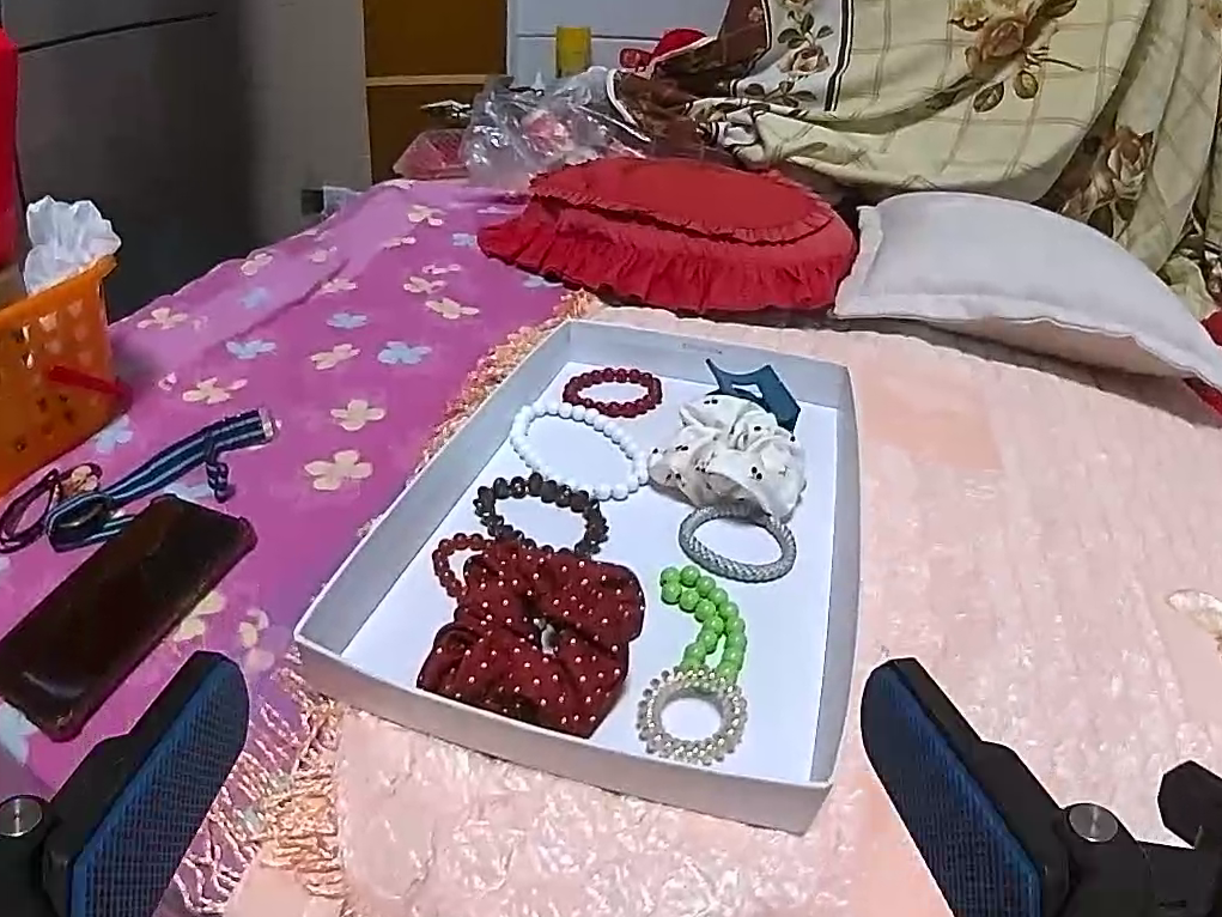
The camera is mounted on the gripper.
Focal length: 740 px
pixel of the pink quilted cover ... x=1044, y=546
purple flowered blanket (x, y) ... x=326, y=354
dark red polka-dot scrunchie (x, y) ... x=535, y=636
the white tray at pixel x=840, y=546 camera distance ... 35.1 centimeters
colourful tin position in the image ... not in this picture
